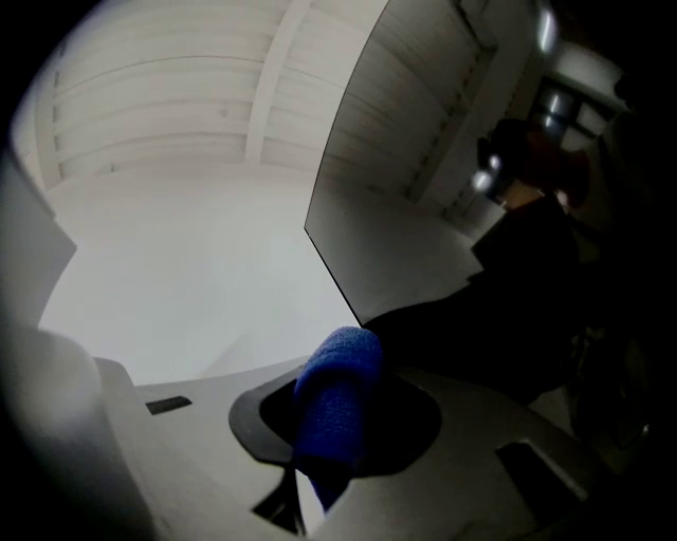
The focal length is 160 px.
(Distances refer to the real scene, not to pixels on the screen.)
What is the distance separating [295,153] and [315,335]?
55.87 inches

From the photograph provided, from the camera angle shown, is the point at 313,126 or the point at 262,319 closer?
the point at 262,319

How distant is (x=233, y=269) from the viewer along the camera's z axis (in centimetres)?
23.8

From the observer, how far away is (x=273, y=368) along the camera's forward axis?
16.3 centimetres

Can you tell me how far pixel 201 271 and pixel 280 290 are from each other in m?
0.137

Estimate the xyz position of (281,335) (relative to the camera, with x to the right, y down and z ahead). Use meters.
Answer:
(-0.076, 0.082, 0.195)

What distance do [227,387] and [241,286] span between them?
0.141 m

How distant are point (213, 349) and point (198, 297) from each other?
0.270ft

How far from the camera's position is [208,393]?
11.9cm

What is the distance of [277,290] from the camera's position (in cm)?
24.2

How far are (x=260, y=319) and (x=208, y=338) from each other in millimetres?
71

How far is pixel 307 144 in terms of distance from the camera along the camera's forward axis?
107.8cm

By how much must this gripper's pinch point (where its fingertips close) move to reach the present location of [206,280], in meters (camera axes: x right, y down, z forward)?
(-0.198, -0.041, 0.099)

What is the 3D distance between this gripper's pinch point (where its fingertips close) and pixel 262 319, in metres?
0.135

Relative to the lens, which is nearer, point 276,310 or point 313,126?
point 276,310

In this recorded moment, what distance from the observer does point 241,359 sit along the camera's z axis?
0.512 ft

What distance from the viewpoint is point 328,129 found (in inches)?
41.17

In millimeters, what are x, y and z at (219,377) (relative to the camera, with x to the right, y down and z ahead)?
(-132, 115, 132)

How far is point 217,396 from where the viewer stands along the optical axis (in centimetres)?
12.0

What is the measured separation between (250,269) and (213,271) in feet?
0.203

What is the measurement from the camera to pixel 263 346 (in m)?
0.177

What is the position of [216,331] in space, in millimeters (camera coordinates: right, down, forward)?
(-155, 73, 165)
